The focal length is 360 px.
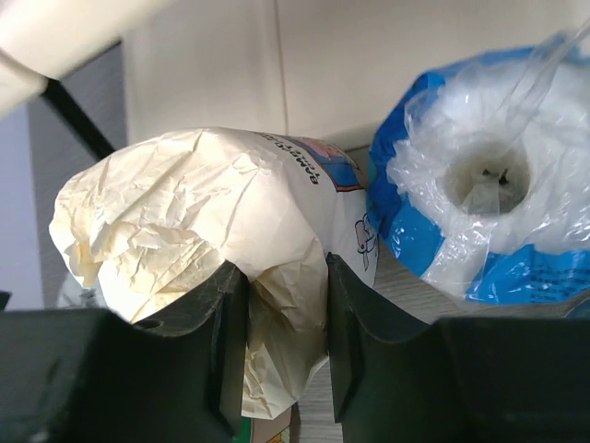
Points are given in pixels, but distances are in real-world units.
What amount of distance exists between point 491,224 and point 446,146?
0.036 m

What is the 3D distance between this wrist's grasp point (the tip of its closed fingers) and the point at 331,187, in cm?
3.7

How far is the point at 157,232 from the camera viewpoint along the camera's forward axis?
0.134 metres

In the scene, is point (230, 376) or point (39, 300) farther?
point (39, 300)

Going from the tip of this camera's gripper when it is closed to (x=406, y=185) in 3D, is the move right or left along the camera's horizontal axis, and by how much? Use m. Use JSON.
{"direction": "right", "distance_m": 0.051}

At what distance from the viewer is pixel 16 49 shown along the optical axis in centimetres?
13.7

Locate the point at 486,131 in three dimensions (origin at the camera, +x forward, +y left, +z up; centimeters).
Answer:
(13.4, -7.1, 3.3)

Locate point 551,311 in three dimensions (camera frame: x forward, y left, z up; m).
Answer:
(0.224, -0.160, -0.057)

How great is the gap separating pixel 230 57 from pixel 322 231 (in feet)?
0.883

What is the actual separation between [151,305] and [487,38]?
0.247 m

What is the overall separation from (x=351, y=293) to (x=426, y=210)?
75 mm

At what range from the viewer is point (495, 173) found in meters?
0.153

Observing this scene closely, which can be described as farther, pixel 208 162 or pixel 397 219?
pixel 397 219

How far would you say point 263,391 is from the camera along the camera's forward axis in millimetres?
126

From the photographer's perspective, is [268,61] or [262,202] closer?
[262,202]

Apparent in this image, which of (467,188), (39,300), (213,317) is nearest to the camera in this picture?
(213,317)

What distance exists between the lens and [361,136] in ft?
0.913

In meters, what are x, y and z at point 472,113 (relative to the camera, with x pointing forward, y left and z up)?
(0.136, -0.067, 0.041)

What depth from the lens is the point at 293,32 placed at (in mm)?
304

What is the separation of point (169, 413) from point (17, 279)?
0.741 meters

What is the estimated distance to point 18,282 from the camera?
0.626 metres

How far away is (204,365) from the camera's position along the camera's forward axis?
71 mm

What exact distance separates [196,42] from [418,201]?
313 mm

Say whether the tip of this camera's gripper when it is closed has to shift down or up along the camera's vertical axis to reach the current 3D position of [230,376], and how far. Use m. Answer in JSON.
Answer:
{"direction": "down", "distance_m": 0.024}

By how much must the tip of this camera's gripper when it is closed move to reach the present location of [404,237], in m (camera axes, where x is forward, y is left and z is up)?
(0.014, -0.051, 0.010)

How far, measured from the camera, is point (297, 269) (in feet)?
0.394

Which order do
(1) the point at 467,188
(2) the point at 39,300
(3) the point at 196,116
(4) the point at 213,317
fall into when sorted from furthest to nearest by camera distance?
(2) the point at 39,300 > (3) the point at 196,116 > (1) the point at 467,188 > (4) the point at 213,317
